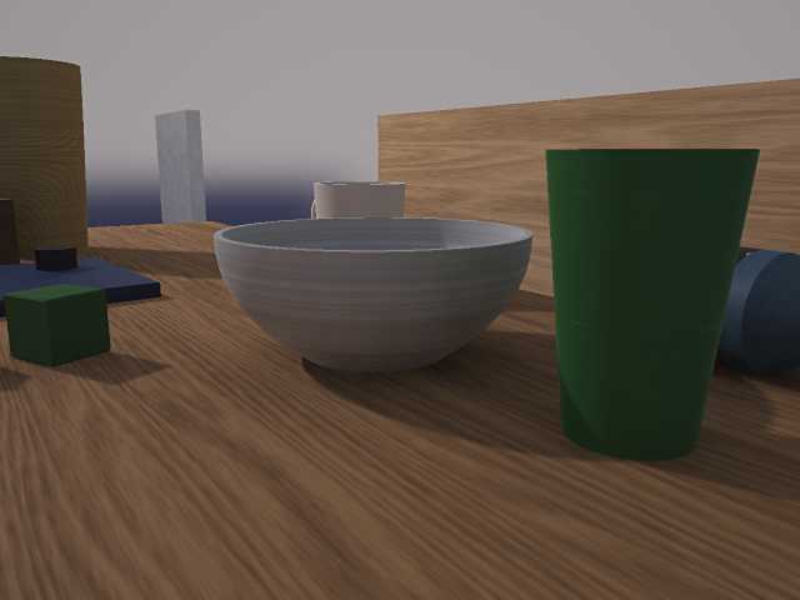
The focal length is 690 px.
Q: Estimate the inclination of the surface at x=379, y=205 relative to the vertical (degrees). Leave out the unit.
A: 3
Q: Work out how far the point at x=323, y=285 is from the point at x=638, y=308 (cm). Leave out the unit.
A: 12.3
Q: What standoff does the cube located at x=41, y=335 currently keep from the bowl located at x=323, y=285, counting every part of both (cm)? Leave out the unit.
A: 6.4
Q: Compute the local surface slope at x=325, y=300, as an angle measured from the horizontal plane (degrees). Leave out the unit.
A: 69
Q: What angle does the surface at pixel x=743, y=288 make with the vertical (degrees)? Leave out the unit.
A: 30
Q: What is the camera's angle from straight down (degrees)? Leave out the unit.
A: 78
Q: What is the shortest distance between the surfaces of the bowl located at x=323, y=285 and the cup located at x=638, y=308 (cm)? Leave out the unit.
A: 3.7
